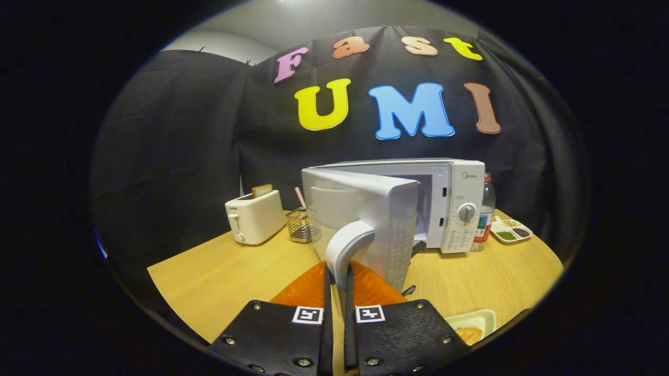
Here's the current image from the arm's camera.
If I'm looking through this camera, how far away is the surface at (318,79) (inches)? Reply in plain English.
From where the picture was taken, the surface at (318,79) is about 26.9 inches away.
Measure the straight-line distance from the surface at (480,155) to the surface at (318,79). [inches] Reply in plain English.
A straight line from the surface at (480,155) to the surface at (318,79) would be 34.0 inches long.
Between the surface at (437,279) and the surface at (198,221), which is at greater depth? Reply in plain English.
Comparing the surface at (198,221) and the surface at (437,279), the more distant object is the surface at (198,221).
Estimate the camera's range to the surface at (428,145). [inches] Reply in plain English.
The depth at the surface at (428,145) is 23.4 inches.
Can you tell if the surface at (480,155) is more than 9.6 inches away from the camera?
Yes
